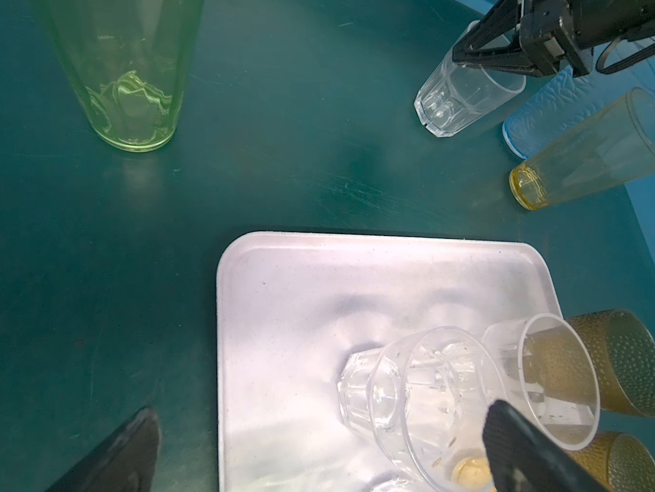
### Is the lilac-pink tray near (291,290) on the gripper's right or left side?
left

### would 6.7 centimeters of forward travel leave the gripper short of the lilac-pink tray near (291,290)
True or false?
true

